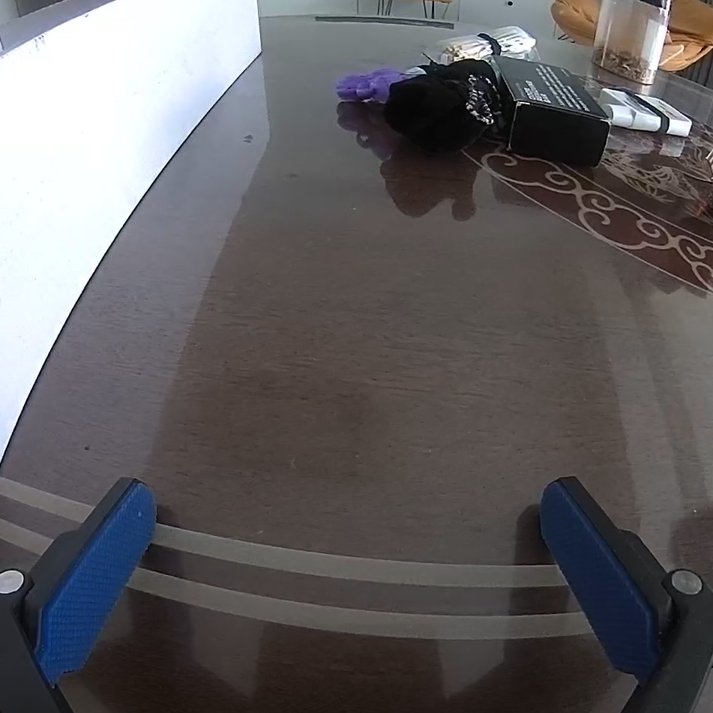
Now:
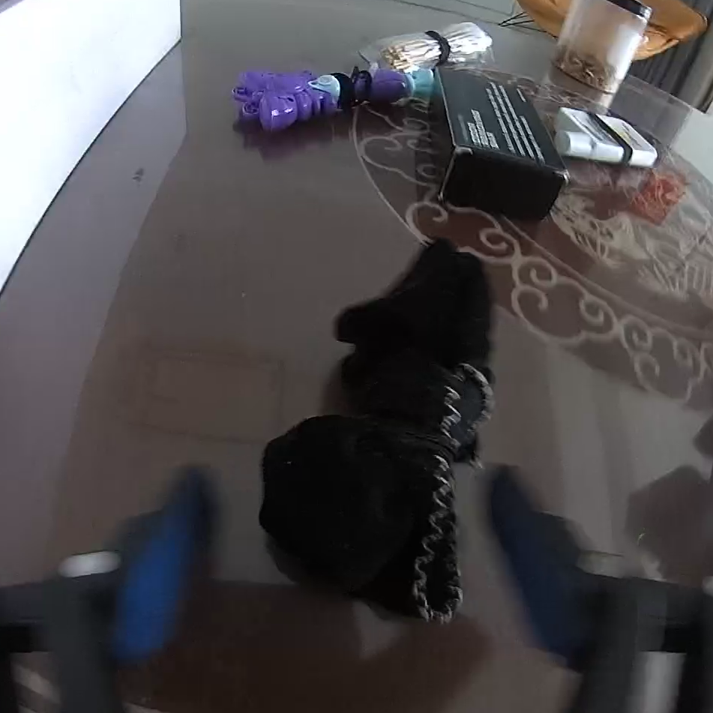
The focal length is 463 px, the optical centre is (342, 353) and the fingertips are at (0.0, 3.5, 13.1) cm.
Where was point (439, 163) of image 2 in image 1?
[504, 126]
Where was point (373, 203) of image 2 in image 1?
[454, 155]
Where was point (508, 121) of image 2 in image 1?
[557, 88]
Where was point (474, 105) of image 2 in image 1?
[527, 78]
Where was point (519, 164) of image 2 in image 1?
[569, 113]
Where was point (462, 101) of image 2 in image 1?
[517, 75]
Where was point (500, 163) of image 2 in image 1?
[553, 111]
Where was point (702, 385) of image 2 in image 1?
out of view
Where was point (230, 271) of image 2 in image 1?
[341, 195]
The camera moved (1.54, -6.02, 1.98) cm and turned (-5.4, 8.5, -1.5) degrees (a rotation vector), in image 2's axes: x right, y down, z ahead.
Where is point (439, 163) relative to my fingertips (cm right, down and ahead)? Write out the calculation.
Same point in image 1: (504, 126)
Lens distortion: too large to triangulate
Depth by eye ≈ 21.4 cm
Right of the camera ≈ 4.9 cm
Down from the camera ≈ -9.5 cm
From the fingertips = (right, down, depth) − fingertips = (4.9, -9.5, 21.4) − (0.0, 3.5, 13.1) = (4.9, -13.0, 8.3) cm
Between the fingers? no
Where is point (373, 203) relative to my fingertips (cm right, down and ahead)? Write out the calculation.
Same point in image 1: (454, 155)
Lens distortion: too large to triangulate
Depth by eye ≈ 20.9 cm
Right of the camera ≈ 1.5 cm
Down from the camera ≈ -7.0 cm
From the fingertips = (right, down, depth) − fingertips = (1.5, -7.0, 20.9) − (0.0, 3.5, 13.1) = (1.5, -10.5, 7.8) cm
Between the fingers? no
